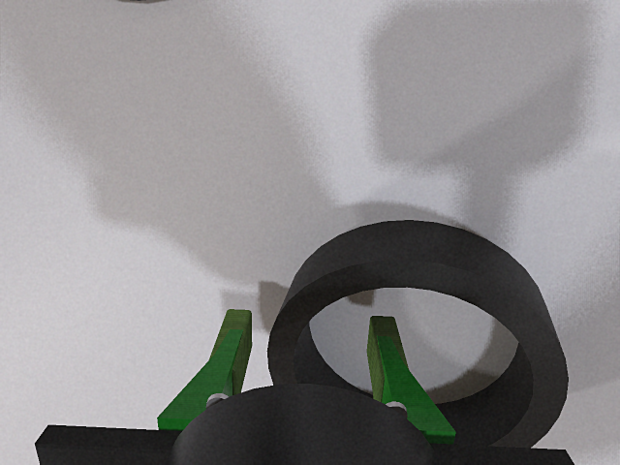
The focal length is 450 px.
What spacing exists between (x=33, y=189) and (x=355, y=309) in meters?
0.132

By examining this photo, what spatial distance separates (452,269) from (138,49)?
0.373ft

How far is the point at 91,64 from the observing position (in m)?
0.143

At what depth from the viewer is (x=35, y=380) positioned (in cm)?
23.8

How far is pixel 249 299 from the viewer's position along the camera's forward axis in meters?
0.177

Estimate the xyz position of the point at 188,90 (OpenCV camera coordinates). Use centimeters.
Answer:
(-3.8, -4.4, 14.0)

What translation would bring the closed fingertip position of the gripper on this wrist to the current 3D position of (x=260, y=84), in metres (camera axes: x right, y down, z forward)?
(-0.015, -0.077, -0.013)

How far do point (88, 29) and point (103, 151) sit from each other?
40mm

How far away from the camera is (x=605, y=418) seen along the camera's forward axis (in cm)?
16.6

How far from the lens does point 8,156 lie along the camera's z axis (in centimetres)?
16.8

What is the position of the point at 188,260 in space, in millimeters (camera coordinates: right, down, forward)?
(-47, 11, 174)

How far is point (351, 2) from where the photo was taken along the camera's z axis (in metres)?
0.118

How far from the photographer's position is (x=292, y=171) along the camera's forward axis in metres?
0.145

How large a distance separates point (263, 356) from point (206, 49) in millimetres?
122

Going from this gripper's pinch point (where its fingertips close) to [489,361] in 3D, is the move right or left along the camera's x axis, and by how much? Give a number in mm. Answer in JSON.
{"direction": "right", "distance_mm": 66}

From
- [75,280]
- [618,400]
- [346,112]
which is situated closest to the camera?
[346,112]

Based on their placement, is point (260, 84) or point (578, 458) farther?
point (578, 458)

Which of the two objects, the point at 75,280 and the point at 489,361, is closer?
the point at 489,361

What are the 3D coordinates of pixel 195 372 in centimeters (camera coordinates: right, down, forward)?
(-5.3, 6.4, 20.6)

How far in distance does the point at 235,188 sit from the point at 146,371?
0.372 feet

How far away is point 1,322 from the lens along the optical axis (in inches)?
8.64

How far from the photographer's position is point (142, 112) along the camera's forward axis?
0.147 metres

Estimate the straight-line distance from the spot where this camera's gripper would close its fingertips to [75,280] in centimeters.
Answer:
11.2

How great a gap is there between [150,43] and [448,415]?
0.168 metres

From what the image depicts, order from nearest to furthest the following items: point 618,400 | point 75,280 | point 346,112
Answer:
1. point 346,112
2. point 618,400
3. point 75,280

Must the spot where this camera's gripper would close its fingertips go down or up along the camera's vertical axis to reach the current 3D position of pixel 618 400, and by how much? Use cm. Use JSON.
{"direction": "down", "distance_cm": 2.8}
